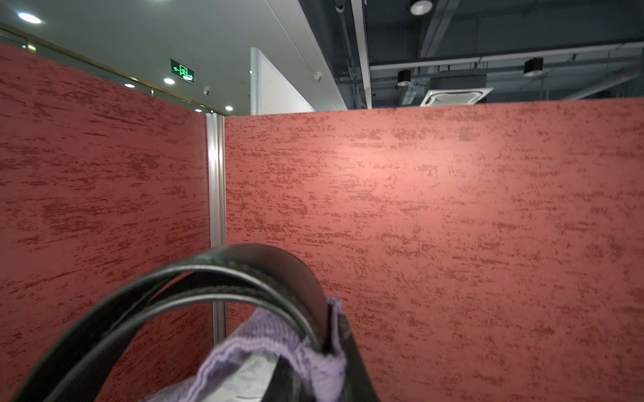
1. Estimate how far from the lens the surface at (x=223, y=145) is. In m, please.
0.648
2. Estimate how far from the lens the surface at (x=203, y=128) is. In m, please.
0.621
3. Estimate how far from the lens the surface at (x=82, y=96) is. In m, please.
0.361
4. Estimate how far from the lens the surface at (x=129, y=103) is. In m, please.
0.432
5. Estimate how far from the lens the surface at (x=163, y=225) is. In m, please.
0.513
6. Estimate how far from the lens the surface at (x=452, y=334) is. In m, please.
0.553
